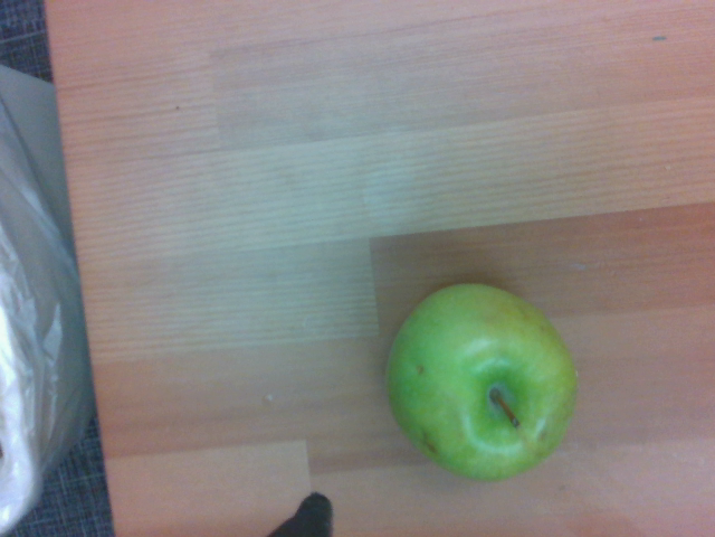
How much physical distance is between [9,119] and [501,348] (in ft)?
1.274

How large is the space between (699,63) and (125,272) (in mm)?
260

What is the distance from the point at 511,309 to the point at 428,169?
0.245ft

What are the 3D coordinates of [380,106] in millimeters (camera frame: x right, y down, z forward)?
(9, -66, 290)

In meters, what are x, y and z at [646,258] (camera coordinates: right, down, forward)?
(0.122, -0.001, 0.289)

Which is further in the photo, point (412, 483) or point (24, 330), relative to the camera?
point (24, 330)

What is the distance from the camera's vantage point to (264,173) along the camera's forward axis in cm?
29.4

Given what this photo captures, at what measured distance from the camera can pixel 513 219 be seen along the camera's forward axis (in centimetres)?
29.1

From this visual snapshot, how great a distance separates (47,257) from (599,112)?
34.1 cm

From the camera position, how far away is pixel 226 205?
296mm

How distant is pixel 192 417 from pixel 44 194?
0.247 meters

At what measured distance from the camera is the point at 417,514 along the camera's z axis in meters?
0.302

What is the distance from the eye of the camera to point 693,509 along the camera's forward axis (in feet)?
0.972

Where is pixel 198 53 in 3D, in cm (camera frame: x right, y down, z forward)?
(-6.9, -8.9, 29.2)

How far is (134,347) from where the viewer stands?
11.92 inches

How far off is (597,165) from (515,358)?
99 millimetres

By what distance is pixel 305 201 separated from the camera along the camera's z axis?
29.4cm

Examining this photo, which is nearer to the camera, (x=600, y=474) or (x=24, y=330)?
(x=600, y=474)

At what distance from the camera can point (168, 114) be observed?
11.59 inches

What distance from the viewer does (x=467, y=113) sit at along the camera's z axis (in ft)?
0.947
